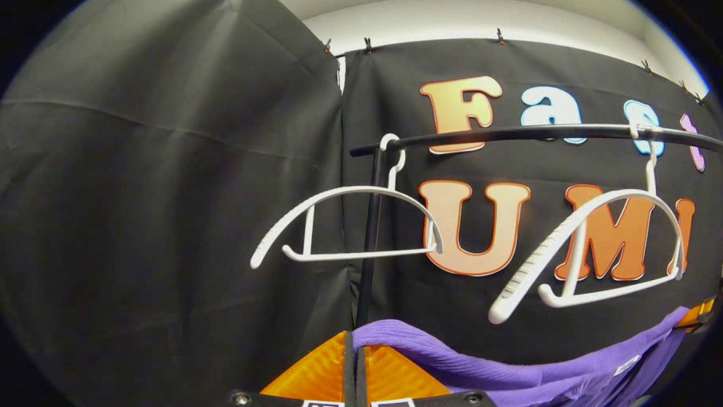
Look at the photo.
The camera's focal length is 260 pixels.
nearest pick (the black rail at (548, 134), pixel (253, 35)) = The black rail at (548, 134)
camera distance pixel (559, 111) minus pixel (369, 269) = 0.196 m
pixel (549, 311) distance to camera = 0.530 m
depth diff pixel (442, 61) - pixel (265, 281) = 0.239 m
